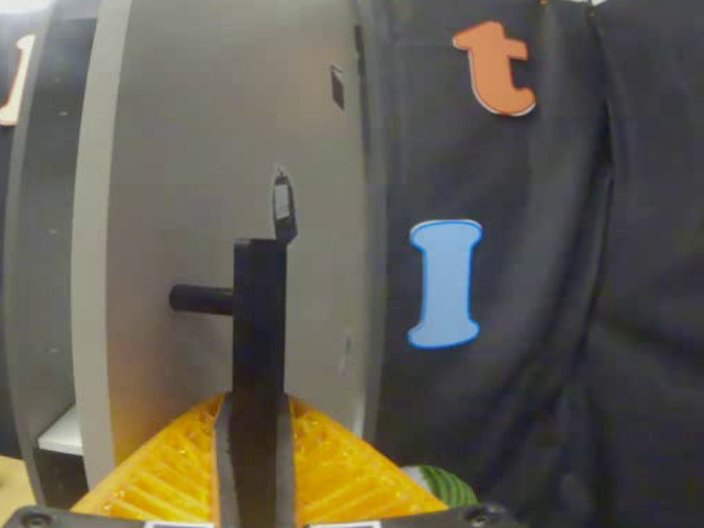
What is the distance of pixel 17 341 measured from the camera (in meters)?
0.370

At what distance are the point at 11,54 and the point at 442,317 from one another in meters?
1.366

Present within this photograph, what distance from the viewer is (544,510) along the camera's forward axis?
41.24 inches

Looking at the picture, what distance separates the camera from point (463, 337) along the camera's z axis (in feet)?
3.258

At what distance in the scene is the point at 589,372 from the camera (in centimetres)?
101.6

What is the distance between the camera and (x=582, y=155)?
3.170 ft

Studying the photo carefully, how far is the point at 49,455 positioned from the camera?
40.4 centimetres

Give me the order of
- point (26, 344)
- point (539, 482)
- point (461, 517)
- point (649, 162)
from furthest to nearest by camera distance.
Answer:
point (539, 482) > point (649, 162) > point (26, 344) > point (461, 517)

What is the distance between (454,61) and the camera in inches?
38.11

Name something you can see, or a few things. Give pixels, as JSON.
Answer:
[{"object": "pale shoe cabinet door", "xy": [213, 111]}]

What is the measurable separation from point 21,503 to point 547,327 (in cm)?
120.2

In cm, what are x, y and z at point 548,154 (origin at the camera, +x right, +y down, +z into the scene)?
(46.8, -27.4, 98.1)

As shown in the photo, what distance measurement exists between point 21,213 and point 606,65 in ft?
4.244

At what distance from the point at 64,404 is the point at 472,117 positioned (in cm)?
99.2

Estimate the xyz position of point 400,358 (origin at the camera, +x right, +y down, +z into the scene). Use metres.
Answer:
(0.110, 0.235, 0.986)

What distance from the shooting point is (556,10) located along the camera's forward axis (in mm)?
975

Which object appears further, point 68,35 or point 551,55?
point 551,55

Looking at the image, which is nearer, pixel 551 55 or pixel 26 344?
pixel 26 344
